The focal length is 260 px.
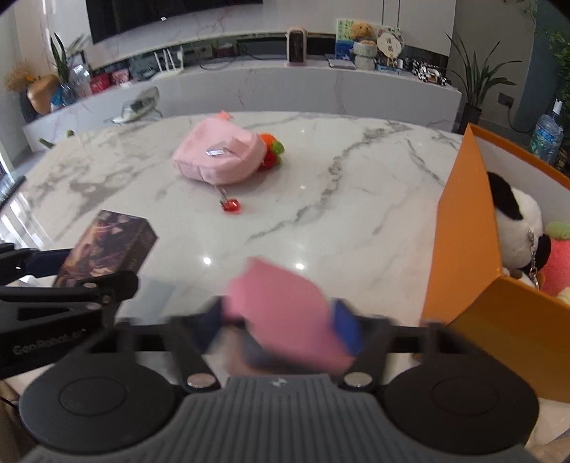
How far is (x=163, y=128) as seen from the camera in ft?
1.58

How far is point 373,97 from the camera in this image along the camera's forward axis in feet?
4.26

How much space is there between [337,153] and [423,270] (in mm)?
222

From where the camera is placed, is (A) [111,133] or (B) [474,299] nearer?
(B) [474,299]

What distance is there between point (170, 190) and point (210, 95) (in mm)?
1321

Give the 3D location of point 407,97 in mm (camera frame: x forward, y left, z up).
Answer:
(1256, -732, 826)

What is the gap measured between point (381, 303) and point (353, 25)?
5.327 ft

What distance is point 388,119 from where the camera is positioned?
138.5 cm

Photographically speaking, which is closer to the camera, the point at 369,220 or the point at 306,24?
the point at 369,220

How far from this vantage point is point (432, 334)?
80 mm

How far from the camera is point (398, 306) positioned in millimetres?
214

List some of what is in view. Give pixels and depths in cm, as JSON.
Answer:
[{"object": "pouch", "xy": [221, 157], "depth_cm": 29.5}, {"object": "small plush strawberry", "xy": [273, 151], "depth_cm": 33.1}, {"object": "blurred pink box", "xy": [285, 313], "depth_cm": 12.4}, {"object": "orange container", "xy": [463, 242], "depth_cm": 16.0}]

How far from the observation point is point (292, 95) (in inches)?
52.95

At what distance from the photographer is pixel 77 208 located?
0.32 metres

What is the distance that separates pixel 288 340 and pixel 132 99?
1.84 m

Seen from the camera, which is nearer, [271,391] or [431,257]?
[271,391]

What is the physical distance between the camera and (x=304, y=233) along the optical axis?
0.900 ft

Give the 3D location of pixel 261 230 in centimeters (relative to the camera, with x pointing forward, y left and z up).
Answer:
(27.8, 1.9, 1.0)
